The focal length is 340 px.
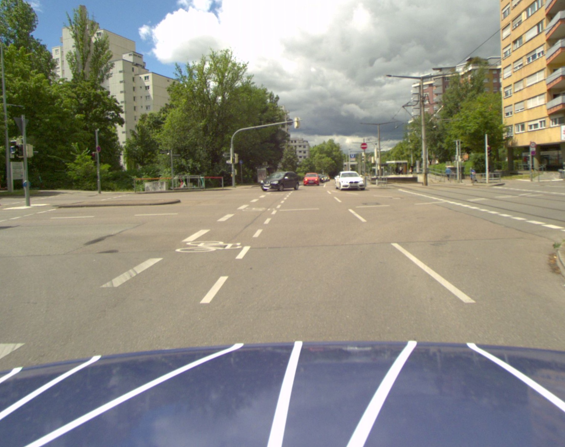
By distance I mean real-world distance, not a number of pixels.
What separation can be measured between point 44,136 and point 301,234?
112 feet

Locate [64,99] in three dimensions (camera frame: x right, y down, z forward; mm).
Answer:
(-19887, -11385, 30485)

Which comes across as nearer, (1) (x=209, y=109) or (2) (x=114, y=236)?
(2) (x=114, y=236)

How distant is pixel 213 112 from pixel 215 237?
104 ft

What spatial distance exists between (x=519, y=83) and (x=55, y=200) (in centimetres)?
5173

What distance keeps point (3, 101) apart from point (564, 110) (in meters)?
52.5

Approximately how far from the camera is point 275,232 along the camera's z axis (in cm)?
932

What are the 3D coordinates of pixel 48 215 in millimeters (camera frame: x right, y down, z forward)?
(-9416, -416, 14207)

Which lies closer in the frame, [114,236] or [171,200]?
[114,236]

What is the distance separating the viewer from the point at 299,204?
1601cm

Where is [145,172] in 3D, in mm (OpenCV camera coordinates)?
(-16734, -6415, 41693)

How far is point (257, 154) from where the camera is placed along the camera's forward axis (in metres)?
42.4

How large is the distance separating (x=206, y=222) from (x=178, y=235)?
6.79 feet

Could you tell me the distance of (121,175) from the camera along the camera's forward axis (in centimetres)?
4360

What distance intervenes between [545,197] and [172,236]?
16953 mm

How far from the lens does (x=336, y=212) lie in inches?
499

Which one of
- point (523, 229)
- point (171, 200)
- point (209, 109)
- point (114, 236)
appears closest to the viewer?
point (523, 229)

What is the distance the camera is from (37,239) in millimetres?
9599

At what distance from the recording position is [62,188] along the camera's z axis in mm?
28121

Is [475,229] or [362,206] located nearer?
[475,229]

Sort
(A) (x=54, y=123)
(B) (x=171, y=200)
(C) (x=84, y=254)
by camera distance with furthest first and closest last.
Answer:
1. (A) (x=54, y=123)
2. (B) (x=171, y=200)
3. (C) (x=84, y=254)

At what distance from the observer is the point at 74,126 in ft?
101

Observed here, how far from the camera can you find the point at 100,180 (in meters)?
28.8
